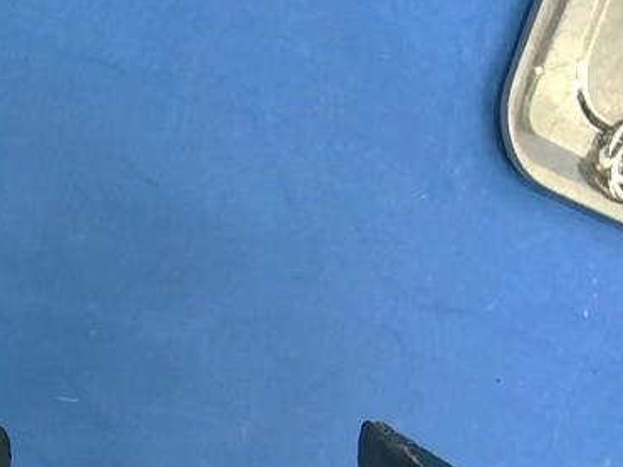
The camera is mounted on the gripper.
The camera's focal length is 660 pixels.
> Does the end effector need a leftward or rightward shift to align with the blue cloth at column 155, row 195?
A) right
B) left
B
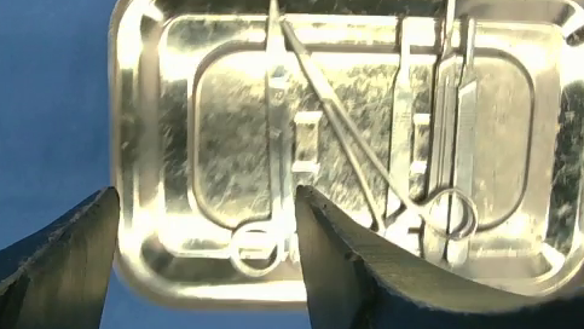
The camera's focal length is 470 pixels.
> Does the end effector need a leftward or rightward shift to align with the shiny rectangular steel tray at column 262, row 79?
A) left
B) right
B
